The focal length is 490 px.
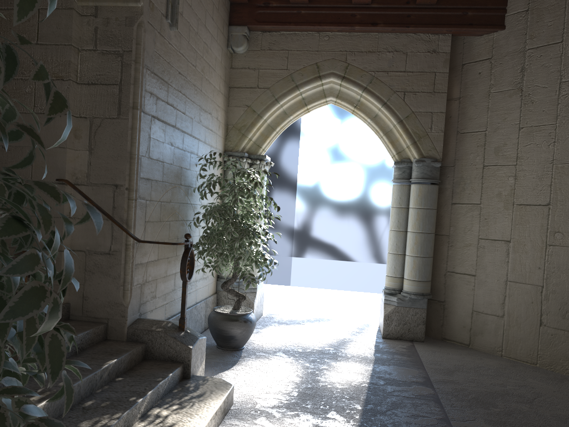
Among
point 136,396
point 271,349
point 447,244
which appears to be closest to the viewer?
point 136,396

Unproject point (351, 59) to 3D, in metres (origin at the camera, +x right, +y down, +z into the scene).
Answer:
(0.65, -1.71, 4.77)

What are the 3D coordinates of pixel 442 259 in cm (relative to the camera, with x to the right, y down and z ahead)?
(157, 23, 491)

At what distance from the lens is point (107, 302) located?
9.89 ft

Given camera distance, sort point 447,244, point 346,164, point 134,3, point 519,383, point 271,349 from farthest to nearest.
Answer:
point 346,164 > point 447,244 > point 271,349 > point 519,383 > point 134,3

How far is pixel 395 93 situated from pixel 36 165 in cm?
325

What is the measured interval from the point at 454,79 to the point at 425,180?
1.08m

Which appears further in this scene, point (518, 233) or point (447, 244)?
point (447, 244)

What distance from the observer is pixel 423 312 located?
4.74 m

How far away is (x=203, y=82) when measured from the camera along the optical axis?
4.13 metres

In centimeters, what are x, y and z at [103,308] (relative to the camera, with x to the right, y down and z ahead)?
(-111, 44, 302)

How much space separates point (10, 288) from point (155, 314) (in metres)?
2.50

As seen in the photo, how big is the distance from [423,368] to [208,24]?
3.34 m

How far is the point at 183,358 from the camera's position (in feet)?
9.75

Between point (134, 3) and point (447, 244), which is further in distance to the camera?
point (447, 244)

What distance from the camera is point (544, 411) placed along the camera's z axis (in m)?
3.12

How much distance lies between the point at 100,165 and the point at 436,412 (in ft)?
8.31

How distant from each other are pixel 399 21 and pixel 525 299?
2758mm

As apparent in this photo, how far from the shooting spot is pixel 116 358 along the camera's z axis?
2643 mm

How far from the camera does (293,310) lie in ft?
19.4

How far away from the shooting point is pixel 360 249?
21.9ft

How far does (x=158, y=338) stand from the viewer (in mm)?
2988
